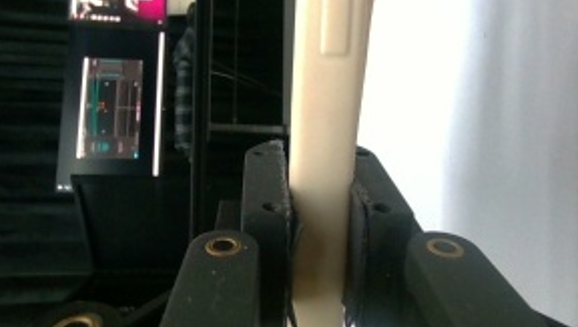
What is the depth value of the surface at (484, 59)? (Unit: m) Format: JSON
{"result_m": 0.20}

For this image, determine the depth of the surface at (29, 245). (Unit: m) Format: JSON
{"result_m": 1.74}

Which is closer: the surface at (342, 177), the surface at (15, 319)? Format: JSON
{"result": "surface at (342, 177)"}

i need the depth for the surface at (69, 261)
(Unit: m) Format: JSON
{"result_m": 1.76}

